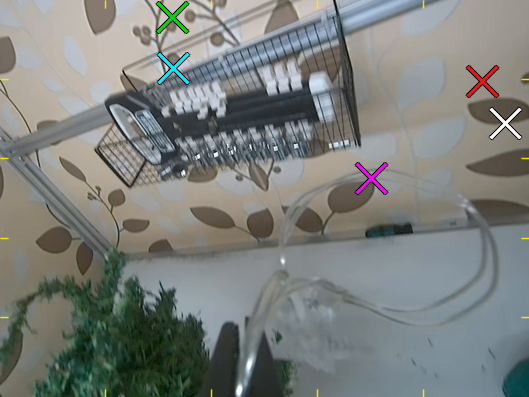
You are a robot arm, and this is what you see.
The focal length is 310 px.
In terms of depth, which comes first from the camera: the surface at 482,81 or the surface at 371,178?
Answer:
the surface at 482,81
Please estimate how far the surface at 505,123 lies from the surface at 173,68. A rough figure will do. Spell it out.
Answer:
twenty-one inches
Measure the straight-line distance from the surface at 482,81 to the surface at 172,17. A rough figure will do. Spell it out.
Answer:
nineteen inches
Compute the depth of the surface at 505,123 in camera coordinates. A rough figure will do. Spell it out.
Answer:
twenty inches
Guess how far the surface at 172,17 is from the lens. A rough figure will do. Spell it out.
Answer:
eighteen inches
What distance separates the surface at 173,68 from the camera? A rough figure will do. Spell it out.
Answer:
twenty inches
